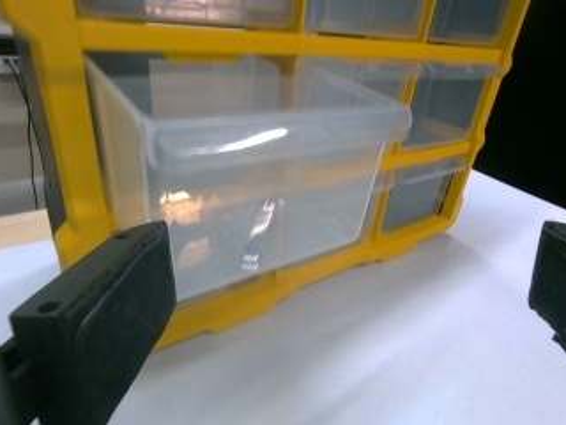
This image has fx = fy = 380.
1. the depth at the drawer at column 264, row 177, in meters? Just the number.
0.167
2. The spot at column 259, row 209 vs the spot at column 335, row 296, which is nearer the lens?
spot at column 259, row 209
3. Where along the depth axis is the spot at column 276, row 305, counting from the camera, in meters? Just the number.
0.332
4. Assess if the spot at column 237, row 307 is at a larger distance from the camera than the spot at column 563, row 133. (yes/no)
no
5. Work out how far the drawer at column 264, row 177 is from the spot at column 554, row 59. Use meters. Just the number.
1.258
